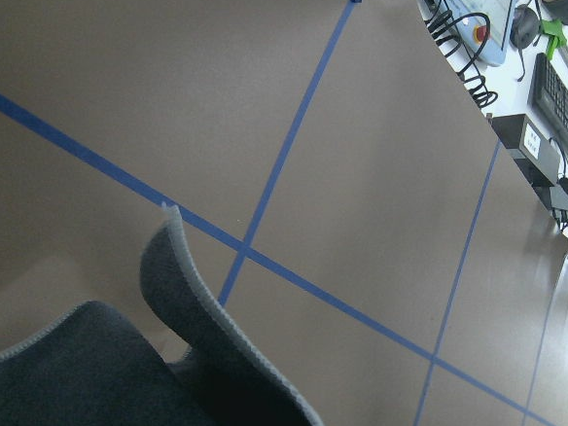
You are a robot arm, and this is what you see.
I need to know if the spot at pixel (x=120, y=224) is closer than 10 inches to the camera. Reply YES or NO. NO
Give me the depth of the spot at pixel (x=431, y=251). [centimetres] 66.1 centimetres
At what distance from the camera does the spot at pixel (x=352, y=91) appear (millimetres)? 537 millimetres
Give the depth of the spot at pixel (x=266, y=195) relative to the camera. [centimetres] 45.9 centimetres
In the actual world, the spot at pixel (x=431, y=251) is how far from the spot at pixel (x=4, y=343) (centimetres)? 53.8 centimetres
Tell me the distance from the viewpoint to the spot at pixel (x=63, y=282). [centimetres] 33.8 centimetres
